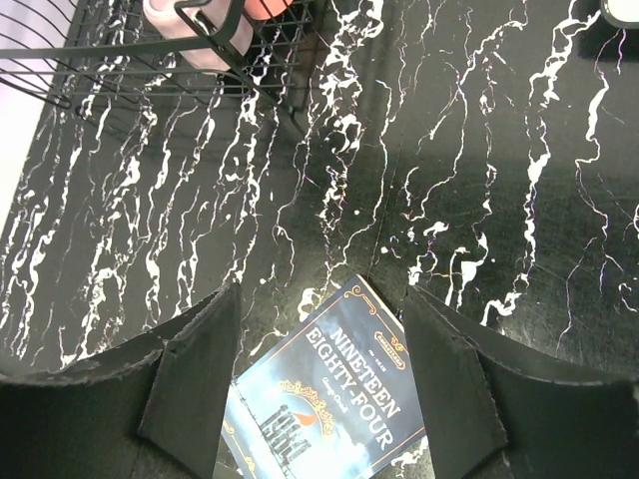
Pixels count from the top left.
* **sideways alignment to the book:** 0.3 cm right
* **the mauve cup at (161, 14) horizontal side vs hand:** Left
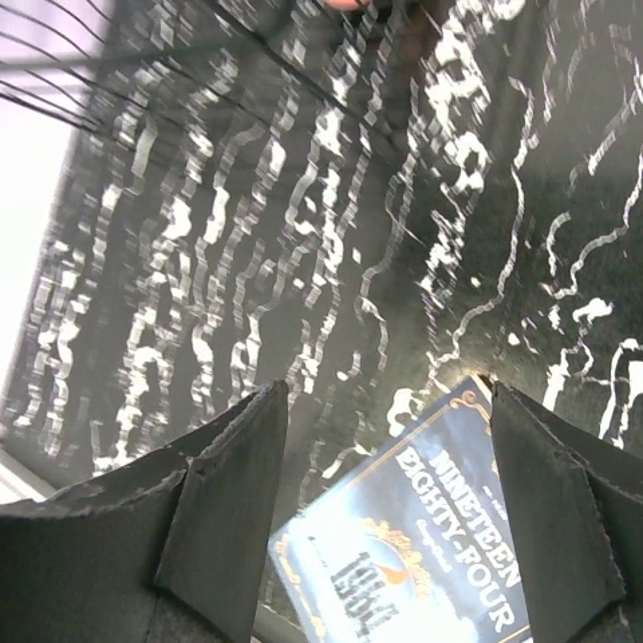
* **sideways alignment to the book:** 0.8 cm right
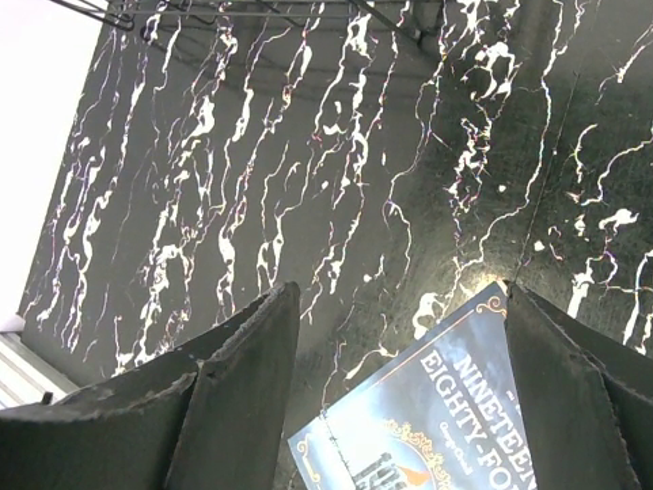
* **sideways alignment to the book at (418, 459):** 1.2 cm right
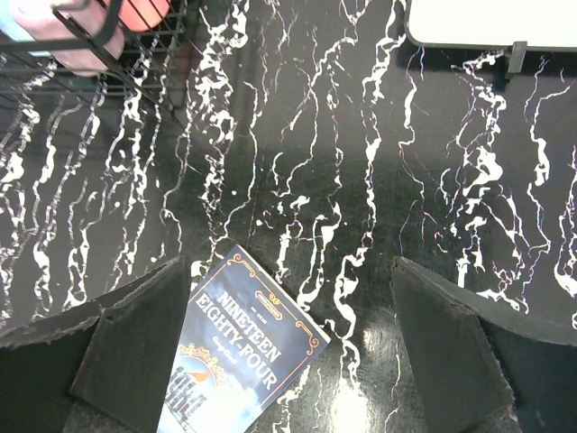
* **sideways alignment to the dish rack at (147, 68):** 19.5 cm left
